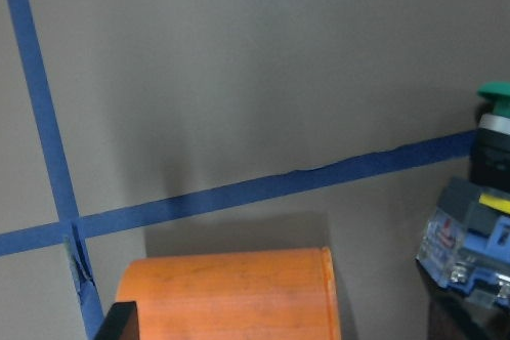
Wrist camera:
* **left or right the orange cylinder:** left
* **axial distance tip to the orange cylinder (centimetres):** 0.7
